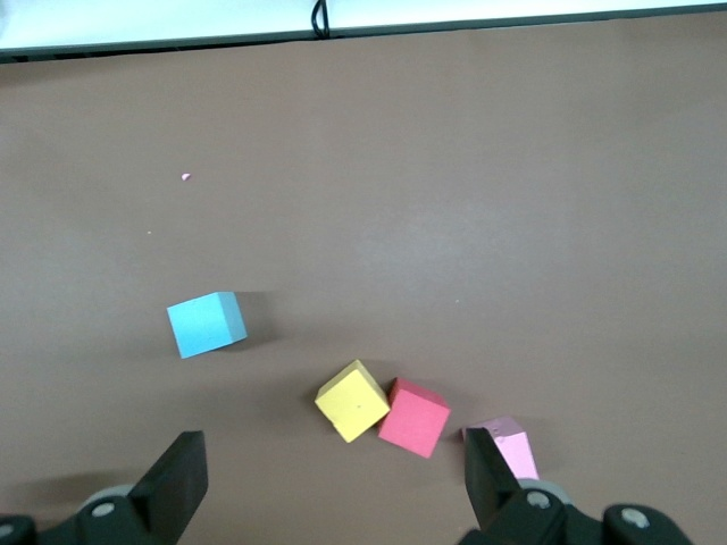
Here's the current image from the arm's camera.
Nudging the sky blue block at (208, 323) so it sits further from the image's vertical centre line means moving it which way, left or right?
Left.
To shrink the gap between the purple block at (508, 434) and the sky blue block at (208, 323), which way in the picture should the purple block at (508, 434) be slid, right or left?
Left.
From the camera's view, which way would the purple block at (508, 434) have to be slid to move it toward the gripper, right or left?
Left.
